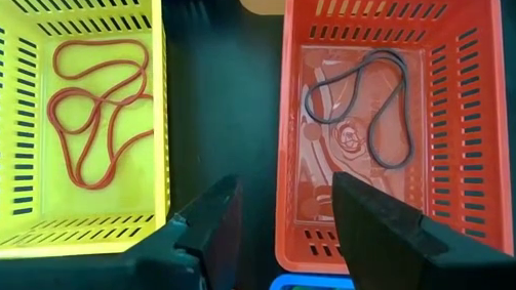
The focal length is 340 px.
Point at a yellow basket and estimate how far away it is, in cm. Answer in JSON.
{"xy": [20, 214], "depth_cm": 20.6}
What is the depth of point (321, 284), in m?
0.159
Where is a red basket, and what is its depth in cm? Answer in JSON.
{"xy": [432, 21], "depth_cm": 20.0}
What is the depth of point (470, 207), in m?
0.185
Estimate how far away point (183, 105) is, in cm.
23.2
